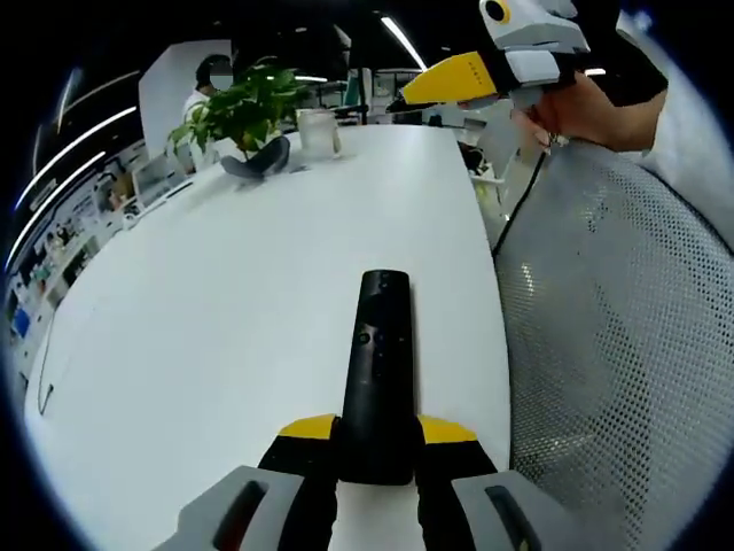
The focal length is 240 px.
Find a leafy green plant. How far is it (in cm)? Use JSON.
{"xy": [246, 111], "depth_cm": 37.8}
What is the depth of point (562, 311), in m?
0.134
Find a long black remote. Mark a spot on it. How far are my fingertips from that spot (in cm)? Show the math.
Where the fingertips would meet: pixel (375, 388), depth ≈ 12.4 cm
Long black remote: pixel (375, 429), depth ≈ 9.9 cm
Ahead = object depth - fingertip depth = 9.9 - 12.4 = -2.5 cm
Right of the fingertips ≈ 0.1 cm
Down from the fingertips ≈ 1.1 cm
Total distance = √(ahead² + right² + down²) = √((-2.5)² + 0.1² + 1.1²) = 2.7 cm
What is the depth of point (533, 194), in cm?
18.8
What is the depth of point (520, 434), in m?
0.115
